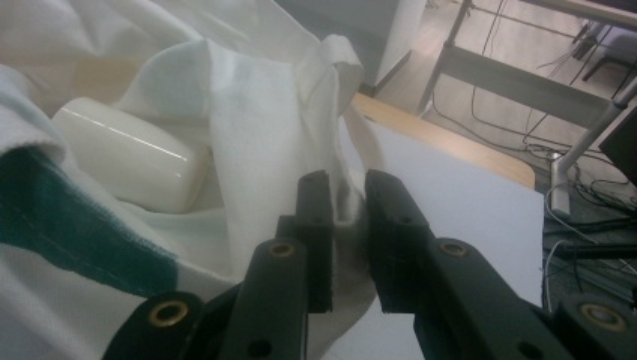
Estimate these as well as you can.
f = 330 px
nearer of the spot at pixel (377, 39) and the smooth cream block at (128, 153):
The smooth cream block at (128, 153).
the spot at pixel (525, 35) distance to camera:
313.7 centimeters.
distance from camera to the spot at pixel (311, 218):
8.1 centimeters.
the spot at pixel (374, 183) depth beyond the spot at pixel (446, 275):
3.7 centimeters.
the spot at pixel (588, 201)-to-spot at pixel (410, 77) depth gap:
63.2 centimeters.
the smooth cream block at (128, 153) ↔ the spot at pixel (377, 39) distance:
168.3 centimeters.
